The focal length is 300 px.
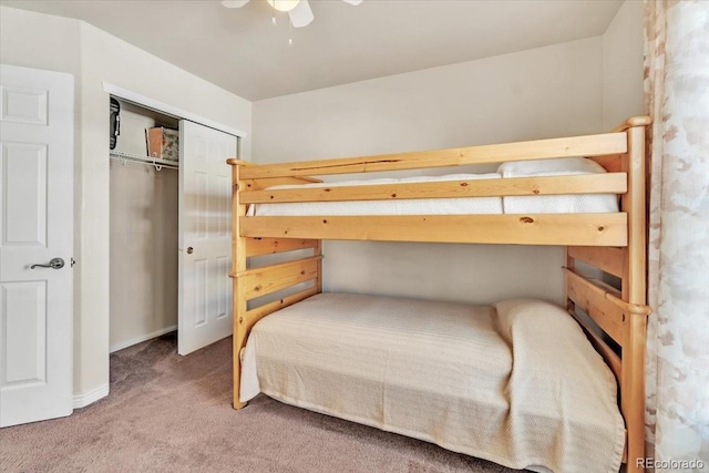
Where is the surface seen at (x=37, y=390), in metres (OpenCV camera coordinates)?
(-1.82, 0.88, 1.70)

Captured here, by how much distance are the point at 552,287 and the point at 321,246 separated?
1.87 metres

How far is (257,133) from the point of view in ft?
10.3

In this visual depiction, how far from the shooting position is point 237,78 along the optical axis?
2.63 meters

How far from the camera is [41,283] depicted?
1.71 meters

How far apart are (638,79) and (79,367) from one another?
362 cm

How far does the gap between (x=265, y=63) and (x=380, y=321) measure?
2187 mm

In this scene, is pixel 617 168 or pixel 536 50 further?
pixel 536 50

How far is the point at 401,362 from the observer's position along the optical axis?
1.47 m

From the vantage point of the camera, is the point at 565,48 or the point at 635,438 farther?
the point at 565,48

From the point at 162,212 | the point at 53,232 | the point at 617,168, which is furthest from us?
the point at 162,212

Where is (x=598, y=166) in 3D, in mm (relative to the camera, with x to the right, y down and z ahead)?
(1136, -325, 1379)

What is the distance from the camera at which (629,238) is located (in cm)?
112

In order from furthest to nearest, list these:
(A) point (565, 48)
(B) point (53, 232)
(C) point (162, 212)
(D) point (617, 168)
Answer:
(C) point (162, 212) > (A) point (565, 48) > (B) point (53, 232) > (D) point (617, 168)

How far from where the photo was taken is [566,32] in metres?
1.97

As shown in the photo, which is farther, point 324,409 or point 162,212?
point 162,212

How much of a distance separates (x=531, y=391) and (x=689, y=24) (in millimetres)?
1358

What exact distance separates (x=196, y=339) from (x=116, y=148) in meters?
1.79

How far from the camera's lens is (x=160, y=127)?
2.72 meters

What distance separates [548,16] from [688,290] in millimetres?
1761

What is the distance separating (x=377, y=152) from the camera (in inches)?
103

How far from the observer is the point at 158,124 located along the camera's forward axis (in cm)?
293

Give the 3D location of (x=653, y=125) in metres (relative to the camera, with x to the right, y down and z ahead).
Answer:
(1.07, -0.40, 1.06)
